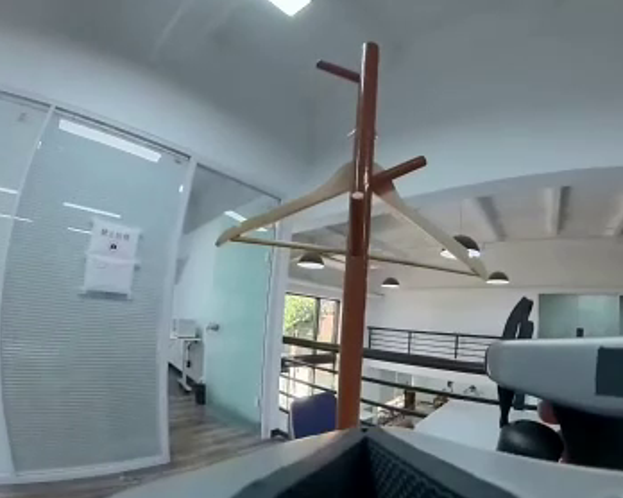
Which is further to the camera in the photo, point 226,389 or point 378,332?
point 378,332

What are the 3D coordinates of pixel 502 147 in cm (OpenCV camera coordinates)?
(124.4, -73.6, 153.3)

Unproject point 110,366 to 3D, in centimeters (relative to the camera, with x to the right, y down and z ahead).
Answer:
(-140.3, 73.1, 156.5)

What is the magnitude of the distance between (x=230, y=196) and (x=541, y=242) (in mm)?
5970

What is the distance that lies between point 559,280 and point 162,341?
6.662 m

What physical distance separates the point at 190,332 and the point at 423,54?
414.2cm

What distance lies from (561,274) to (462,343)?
108.12 inches

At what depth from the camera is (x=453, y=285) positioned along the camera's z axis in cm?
591.0

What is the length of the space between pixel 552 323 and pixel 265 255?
6.096m

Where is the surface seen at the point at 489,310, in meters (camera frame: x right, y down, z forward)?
(4.047, 1.325, 5.216)

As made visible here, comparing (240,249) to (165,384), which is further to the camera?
(240,249)

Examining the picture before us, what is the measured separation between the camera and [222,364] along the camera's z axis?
275.9 cm

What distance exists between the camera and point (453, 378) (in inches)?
219.42

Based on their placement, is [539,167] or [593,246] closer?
[539,167]

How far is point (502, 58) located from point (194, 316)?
13.856ft

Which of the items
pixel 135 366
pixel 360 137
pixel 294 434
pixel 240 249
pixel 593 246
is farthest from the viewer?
pixel 593 246

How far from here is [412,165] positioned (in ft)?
1.284

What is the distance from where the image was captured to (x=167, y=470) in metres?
1.539

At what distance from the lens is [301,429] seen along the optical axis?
1.020 metres

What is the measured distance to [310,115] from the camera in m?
3.015

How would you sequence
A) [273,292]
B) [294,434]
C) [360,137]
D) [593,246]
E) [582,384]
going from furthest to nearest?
1. [593,246]
2. [273,292]
3. [294,434]
4. [360,137]
5. [582,384]

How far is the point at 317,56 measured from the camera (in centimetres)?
231.9

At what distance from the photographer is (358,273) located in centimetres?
36.3
